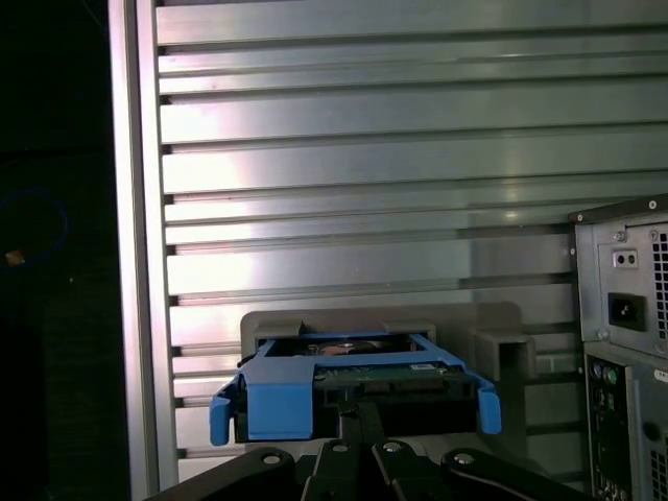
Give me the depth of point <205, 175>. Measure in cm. 32.4 cm
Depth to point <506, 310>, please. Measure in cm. 32.2 cm
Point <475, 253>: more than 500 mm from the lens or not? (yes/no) no
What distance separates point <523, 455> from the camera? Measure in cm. 32.0 cm
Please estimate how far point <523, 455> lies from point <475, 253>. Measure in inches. 6.4 in
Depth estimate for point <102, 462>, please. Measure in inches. 43.4 in
